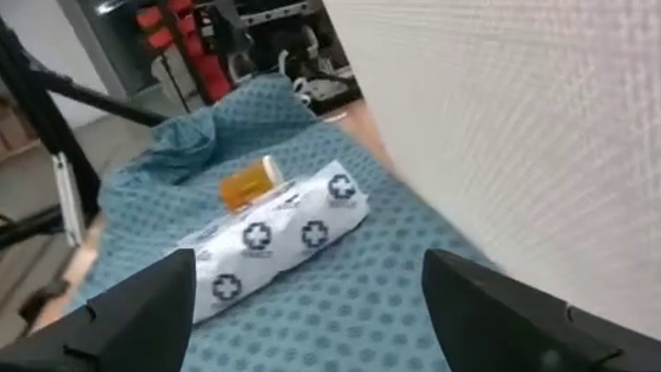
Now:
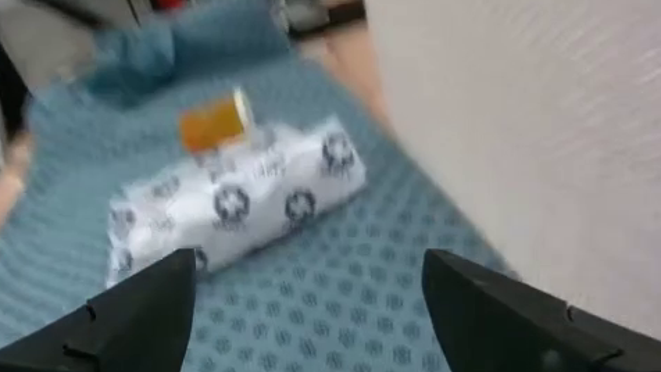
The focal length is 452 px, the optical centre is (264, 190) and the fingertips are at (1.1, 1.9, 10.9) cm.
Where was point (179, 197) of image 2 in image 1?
[216, 237]
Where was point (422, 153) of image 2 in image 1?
[421, 184]
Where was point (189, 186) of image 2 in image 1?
[224, 229]
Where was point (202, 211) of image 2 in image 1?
[233, 244]
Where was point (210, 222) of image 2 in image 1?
[239, 252]
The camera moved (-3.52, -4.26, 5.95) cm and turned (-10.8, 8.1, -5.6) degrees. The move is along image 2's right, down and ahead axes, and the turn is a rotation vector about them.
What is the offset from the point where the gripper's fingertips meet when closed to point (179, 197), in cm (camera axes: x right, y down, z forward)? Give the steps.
In image 1: (216, 237)
Lens distortion: small
Corrected for the turn = (216, 237) rotated by (10.8, -8.1, 5.6) degrees = (150, 143)
Shift in y = 143 - 197 = -54 px
Pixels from centre = 143 - 190 = -47 px
Depth = (focal length · move down - pixels from centre · move ahead) / shift = (452 · (-4.26) - (-47) · 5.95) / (-54) = (-1925.52 - (-279.65)) / (-54) = -1645.87 / (-54) = 30.5 cm
Right of the camera = (x - centre x) · depth / focal length = (179 - 264) · 30.5 / 452 = -5.7 cm
Down from the camera = (y - centre y) · depth / focal length = (197 - 190) · 30.5 / 452 = 0.5 cm
From the fingertips = (right, down, depth) - fingertips = (-5.7, 0.5, 30.5) - (1.1, 1.9, 10.9) = (-6.8, -1.4, 19.6) cm
Between the fingers? no
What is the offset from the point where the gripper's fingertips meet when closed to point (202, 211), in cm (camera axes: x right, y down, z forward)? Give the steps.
In image 1: (233, 244)
Lens distortion: small
Corrected for the turn = (233, 244) rotated by (10.8, -8.1, 5.6) degrees = (167, 152)
Shift in y = 152 - 211 = -59 px
Pixels from centre = 152 - 190 = -38 px
Depth = (focal length · move down - pixels from centre · move ahead) / shift = (452 · (-4.26) - (-38) · 5.95) / (-59) = (-1925.52 - (-226.1)) / (-59) = -1699.42 / (-59) = 28.8 cm
Right of the camera = (x - centre x) · depth / focal length = (202 - 264) · 28.8 / 452 = -4.0 cm
Down from the camera = (y - centre y) · depth / focal length = (211 - 190) · 28.8 / 452 = 1.3 cm
From the fingertips = (right, down, depth) - fingertips = (-4.0, 1.3, 28.8) - (1.1, 1.9, 10.9) = (-5.1, -0.6, 17.9) cm
Between the fingers? no
